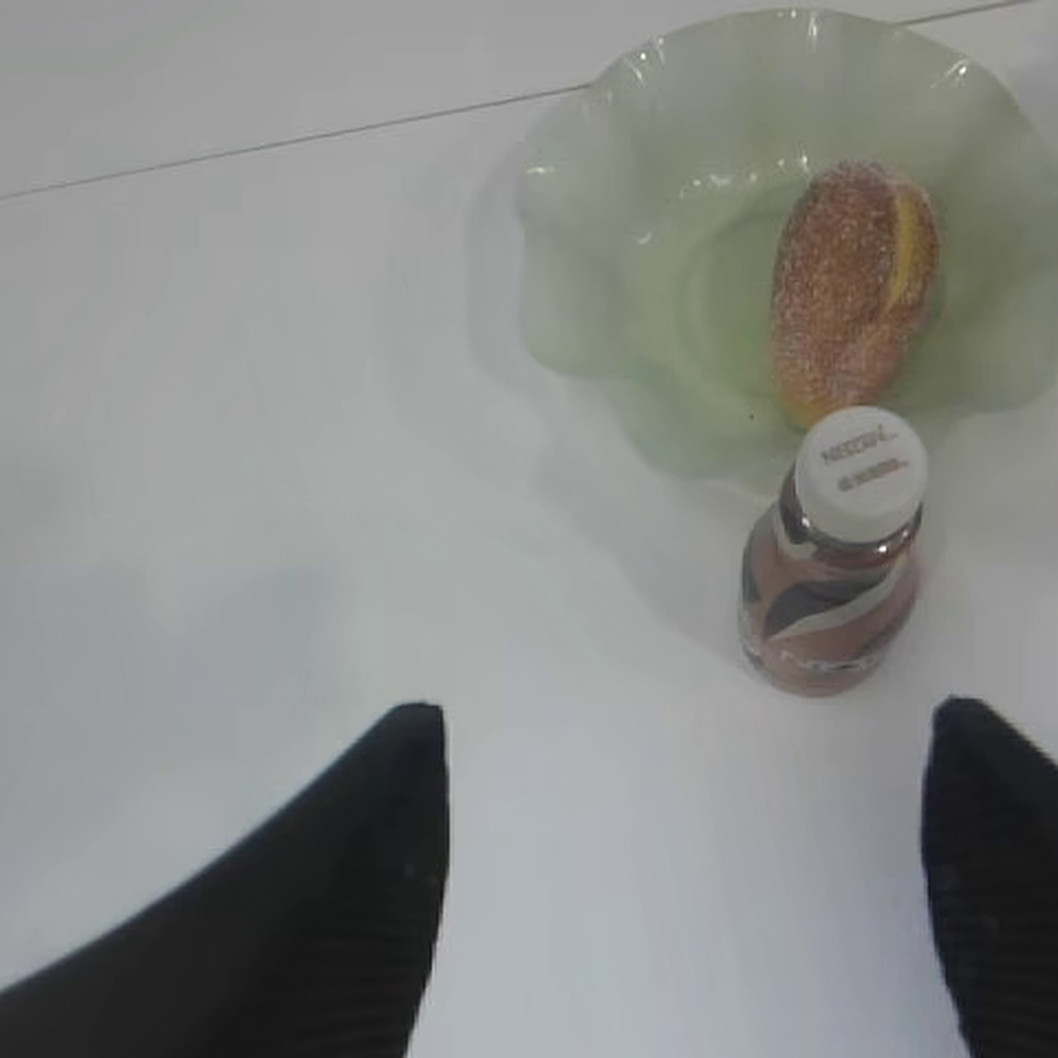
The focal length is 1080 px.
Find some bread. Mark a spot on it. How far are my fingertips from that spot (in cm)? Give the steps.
Where the fingertips would meet: at (688, 778), depth ~ 12.0 cm
Bread: at (858, 247), depth ~ 40.1 cm
Ahead = object depth - fingertip depth = 40.1 - 12.0 = 28.1 cm
Right of the fingertips ~ 6.8 cm
Down from the fingertips ~ -12.2 cm
Total distance = sqrt(ahead**2 + right**2 + down**2) = sqrt(28.1**2 + 6.8**2 + (-12.2)**2) = 31.4 cm
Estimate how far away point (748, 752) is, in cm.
39.9
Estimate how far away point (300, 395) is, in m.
0.460
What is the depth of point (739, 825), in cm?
39.0
